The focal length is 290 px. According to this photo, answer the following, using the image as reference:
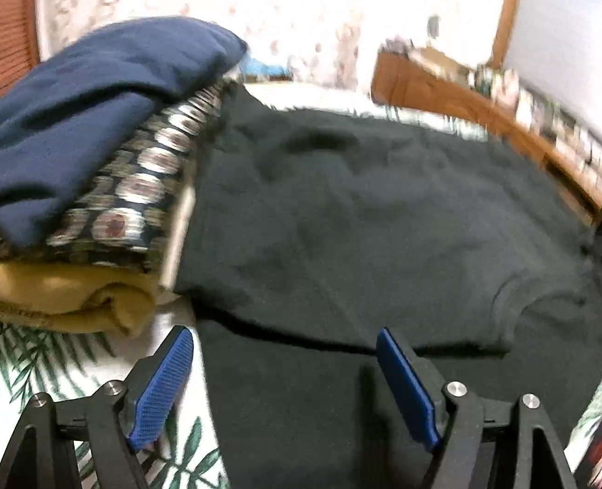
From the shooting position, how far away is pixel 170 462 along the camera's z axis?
0.08 metres

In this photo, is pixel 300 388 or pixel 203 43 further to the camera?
pixel 203 43

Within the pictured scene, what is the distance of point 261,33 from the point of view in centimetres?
148.1

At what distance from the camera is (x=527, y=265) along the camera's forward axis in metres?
0.19

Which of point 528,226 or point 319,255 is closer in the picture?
point 319,255

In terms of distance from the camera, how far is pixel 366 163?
0.674ft

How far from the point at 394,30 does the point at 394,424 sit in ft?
7.88

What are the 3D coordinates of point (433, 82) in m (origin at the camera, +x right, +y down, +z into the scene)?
(0.822, -0.998, 1.408)

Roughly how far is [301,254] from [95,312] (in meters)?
0.10

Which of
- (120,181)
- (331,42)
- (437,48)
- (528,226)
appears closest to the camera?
(120,181)

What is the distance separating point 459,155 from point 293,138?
0.24 m

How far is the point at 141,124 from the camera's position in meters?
0.12

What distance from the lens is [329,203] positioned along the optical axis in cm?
16.3

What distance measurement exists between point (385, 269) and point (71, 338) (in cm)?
17.3

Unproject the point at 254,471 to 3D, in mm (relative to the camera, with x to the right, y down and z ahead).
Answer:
(-16, 85, 81)

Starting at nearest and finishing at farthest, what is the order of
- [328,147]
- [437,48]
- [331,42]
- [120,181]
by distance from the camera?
[120,181], [328,147], [437,48], [331,42]

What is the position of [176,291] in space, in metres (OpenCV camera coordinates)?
(-0.054, 0.020, 0.115)

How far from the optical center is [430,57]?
1394 mm

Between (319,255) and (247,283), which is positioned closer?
(247,283)

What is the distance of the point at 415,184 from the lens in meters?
0.22

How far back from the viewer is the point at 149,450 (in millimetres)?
80

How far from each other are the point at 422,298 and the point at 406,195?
0.09 meters

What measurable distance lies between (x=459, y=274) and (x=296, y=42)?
6.500ft
